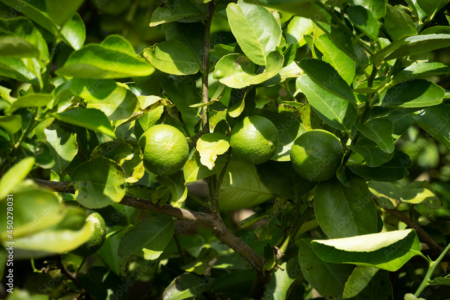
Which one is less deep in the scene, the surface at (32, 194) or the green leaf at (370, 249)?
The surface at (32, 194).
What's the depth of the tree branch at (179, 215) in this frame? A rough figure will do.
Approx. 45 centimeters.
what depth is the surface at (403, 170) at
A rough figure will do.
Approx. 44 centimeters.
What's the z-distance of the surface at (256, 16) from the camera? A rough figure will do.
Approx. 45 centimeters.
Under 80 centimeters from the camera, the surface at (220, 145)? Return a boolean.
True
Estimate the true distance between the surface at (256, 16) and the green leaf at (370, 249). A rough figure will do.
Approx. 23 centimeters.
